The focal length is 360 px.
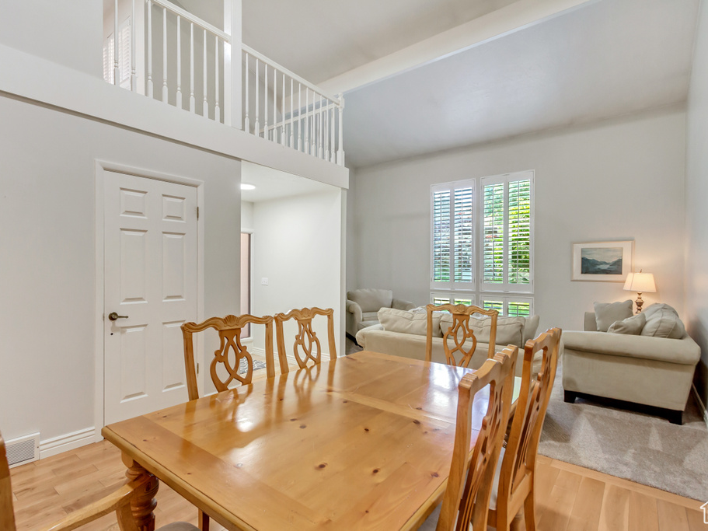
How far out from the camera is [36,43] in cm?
220

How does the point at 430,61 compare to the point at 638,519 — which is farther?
the point at 430,61

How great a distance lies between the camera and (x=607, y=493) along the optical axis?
210 cm

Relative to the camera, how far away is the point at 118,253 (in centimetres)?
261

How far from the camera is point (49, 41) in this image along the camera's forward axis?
225 centimetres

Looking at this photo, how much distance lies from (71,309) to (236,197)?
5.28ft

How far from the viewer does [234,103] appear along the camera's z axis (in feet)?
11.0

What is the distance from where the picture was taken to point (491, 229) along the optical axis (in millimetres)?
6110

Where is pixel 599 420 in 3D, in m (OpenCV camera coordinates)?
(1.99, 1.26, 3.06)

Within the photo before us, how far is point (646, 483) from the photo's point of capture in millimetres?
2189

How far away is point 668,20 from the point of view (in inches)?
155

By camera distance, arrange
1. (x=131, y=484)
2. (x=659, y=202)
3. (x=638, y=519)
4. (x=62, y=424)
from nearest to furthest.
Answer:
(x=131, y=484) → (x=638, y=519) → (x=62, y=424) → (x=659, y=202)

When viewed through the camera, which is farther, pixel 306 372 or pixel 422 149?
pixel 422 149

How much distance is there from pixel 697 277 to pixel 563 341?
168cm

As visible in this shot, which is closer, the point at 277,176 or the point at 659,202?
the point at 277,176

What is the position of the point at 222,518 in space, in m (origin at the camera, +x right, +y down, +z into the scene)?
(-0.30, 0.57, 0.80)

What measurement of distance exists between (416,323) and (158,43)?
4594 millimetres

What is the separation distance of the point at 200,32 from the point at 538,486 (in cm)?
622

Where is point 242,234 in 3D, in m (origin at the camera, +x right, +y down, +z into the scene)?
(-1.75, -0.49, 5.61)

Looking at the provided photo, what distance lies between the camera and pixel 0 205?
2066mm

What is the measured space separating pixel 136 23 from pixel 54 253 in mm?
3333

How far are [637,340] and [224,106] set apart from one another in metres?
4.08

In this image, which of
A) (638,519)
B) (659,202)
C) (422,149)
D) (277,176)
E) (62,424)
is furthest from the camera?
(422,149)
